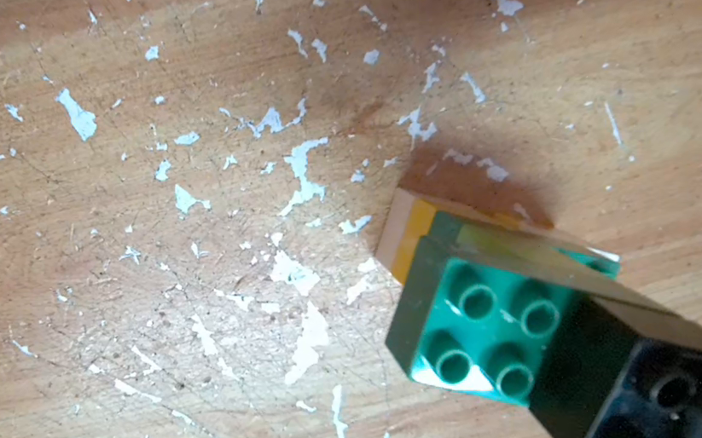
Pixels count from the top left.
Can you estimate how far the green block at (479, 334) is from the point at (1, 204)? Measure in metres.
0.183
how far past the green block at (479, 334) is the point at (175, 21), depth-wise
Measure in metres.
0.064
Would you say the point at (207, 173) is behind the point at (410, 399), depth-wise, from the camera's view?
No.
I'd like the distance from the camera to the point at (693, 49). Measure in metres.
0.292
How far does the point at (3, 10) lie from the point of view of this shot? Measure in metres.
0.194
